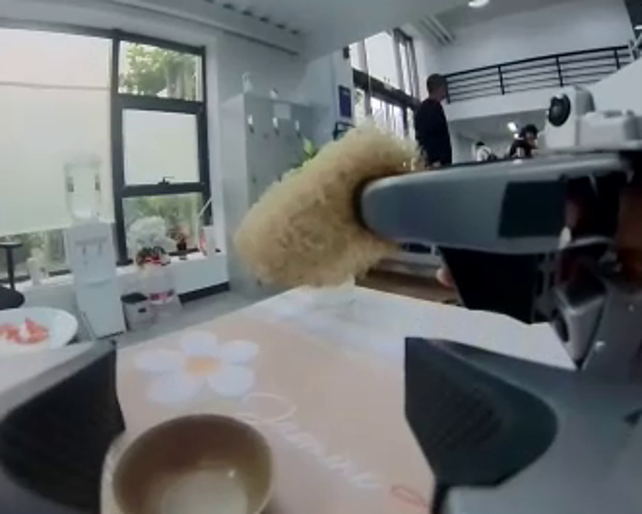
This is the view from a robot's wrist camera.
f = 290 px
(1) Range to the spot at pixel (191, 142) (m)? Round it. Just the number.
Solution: 2.6
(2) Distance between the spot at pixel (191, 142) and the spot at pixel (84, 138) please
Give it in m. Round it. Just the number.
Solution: 1.0
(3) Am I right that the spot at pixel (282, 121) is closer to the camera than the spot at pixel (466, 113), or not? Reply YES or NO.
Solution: YES.
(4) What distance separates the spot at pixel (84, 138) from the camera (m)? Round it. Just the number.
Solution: 1.8
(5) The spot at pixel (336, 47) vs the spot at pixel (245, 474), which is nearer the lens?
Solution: spot at pixel (245, 474)
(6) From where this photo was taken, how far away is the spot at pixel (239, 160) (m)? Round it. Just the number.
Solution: 2.3
